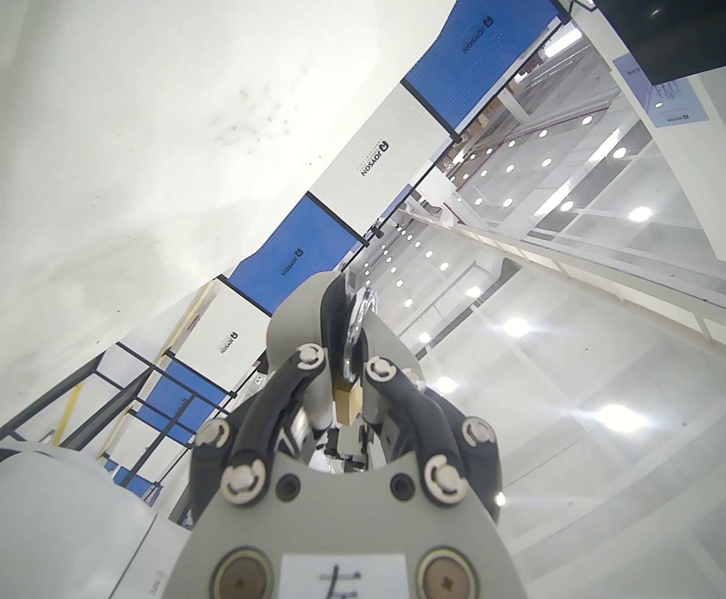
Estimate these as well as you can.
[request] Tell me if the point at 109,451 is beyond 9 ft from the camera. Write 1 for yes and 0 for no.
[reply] 1
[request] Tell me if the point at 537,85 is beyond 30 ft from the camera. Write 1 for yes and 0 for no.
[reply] 1
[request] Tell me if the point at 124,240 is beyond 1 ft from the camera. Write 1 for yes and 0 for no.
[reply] 0
